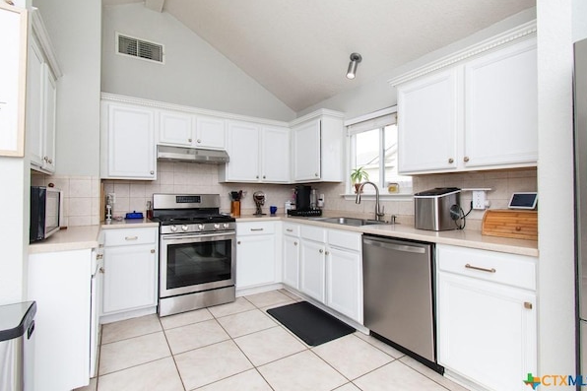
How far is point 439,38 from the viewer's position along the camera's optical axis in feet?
8.01

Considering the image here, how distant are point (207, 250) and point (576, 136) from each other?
114 inches

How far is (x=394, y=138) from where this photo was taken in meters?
3.05

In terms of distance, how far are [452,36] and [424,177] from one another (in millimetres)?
1189

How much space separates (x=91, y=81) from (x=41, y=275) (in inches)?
70.6

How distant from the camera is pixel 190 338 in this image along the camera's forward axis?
2.37 m

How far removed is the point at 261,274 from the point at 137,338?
4.57ft

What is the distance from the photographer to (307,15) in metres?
2.74

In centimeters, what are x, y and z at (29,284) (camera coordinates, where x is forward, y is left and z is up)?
(148, 136, -45)

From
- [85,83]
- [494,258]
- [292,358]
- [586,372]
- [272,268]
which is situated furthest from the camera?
[272,268]

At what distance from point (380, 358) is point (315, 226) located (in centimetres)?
129

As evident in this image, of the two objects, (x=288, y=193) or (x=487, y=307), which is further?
(x=288, y=193)

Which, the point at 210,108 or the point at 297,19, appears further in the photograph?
the point at 210,108

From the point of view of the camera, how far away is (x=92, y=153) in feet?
8.39

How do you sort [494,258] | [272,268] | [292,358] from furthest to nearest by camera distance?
[272,268]
[292,358]
[494,258]

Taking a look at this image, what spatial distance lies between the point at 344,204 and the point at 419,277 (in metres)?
1.68

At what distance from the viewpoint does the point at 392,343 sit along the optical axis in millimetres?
2214

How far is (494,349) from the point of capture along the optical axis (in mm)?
1601

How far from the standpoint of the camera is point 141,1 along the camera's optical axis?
11.0 ft

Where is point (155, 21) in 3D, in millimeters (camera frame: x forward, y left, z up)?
(3476, 1686, 2124)

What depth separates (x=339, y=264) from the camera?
2636 mm

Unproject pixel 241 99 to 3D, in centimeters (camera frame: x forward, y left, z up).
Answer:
(403, 73, 134)

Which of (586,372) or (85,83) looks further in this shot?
(85,83)
